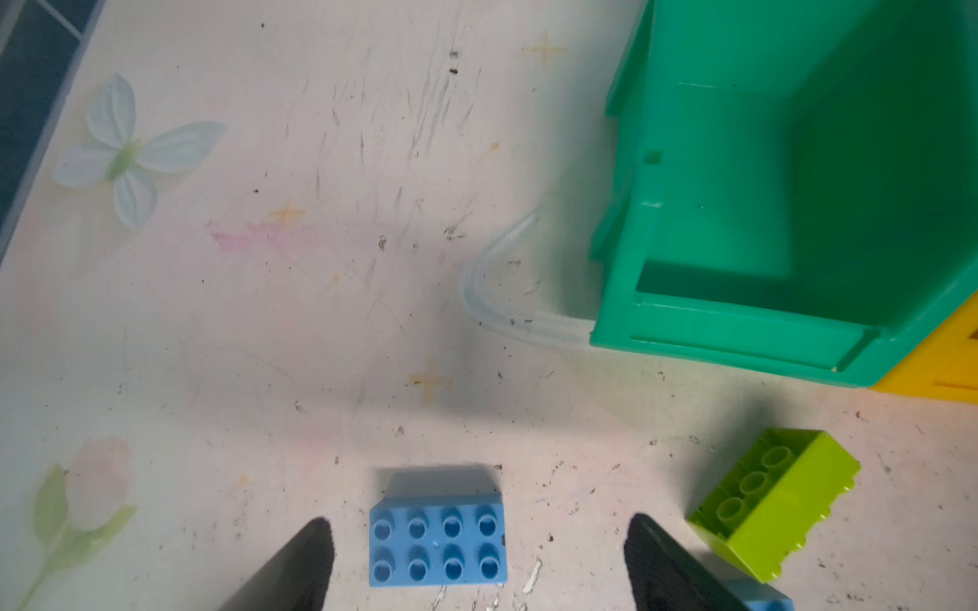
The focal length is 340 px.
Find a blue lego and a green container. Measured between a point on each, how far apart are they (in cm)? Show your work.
Blue lego: pixel (436, 537), depth ≈ 16.2 cm
Green container: pixel (786, 243), depth ≈ 19.0 cm
Gap in the image plane ≈ 23.5 cm
Depth gap = 19.0 − 16.2 = 2.8 cm
Total distance = √(gap in the image plane² + depth gap²) = √(23.5² + 2.8²) = 23.7 cm
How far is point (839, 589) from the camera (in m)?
0.166
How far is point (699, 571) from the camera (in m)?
0.073
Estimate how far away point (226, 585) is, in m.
0.179
